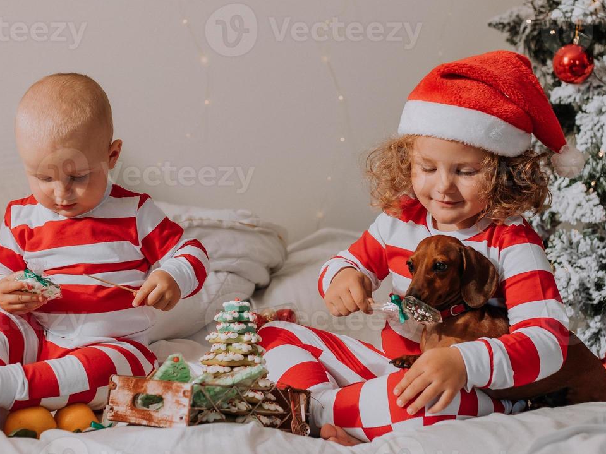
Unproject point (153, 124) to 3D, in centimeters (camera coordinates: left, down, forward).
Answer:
(46, -32, 234)

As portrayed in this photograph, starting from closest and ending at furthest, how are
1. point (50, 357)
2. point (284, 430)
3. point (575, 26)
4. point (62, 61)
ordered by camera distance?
point (284, 430)
point (50, 357)
point (575, 26)
point (62, 61)

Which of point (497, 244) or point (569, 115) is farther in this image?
point (569, 115)

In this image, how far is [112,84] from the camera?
2.30 m

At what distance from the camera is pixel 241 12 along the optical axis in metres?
2.31

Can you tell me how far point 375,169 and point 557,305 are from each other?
388mm

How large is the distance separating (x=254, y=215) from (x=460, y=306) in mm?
961

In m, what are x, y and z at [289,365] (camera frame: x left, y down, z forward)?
(0.02, 0.23, 1.30)

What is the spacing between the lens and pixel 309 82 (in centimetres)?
239

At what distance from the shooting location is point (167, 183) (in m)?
2.39

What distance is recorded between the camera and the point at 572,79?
71.2 inches

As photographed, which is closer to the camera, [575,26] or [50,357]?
[50,357]

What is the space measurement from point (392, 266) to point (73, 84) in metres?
0.62

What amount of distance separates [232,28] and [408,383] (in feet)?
5.02

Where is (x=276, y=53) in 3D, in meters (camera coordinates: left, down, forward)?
(0.08, -0.54, 2.36)

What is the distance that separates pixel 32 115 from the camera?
1242 millimetres

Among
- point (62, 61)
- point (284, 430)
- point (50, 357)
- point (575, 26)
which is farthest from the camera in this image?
point (62, 61)

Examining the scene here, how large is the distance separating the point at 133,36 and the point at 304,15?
53 centimetres

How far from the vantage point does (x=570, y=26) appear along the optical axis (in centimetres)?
183

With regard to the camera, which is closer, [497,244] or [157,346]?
[497,244]

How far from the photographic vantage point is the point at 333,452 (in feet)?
3.31

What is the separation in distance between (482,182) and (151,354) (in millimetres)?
660

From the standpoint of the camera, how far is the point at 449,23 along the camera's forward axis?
2.41 m
